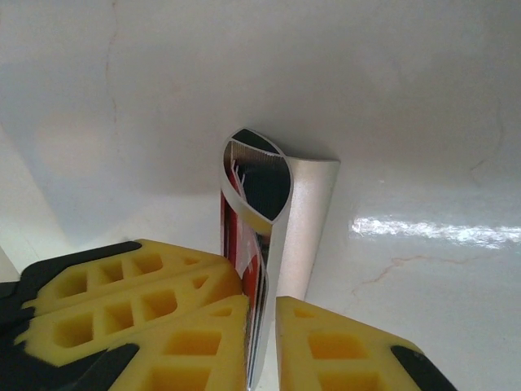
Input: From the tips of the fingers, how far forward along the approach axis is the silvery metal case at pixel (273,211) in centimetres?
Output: 1.9 centimeters
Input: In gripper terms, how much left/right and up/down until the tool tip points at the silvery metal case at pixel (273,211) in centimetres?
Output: 0.3 centimeters right; 2.2 centimeters up
